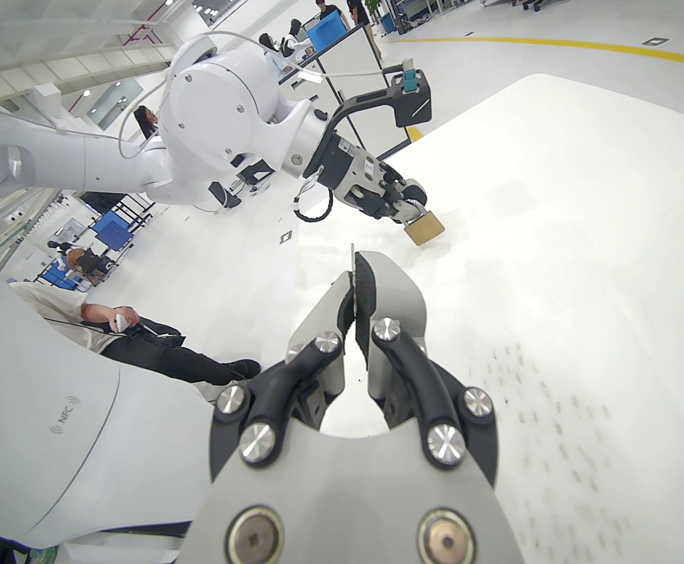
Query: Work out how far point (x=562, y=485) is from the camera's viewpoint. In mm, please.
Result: 149 mm
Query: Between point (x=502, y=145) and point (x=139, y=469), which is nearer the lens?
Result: Point (x=139, y=469)
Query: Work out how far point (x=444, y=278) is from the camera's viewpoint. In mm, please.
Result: 304 mm
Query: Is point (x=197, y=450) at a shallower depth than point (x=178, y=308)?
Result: Yep
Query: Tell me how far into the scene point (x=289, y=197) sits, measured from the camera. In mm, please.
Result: 2760 mm
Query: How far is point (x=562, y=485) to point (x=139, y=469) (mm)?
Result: 422 mm
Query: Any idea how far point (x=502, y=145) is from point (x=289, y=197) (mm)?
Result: 2570 mm
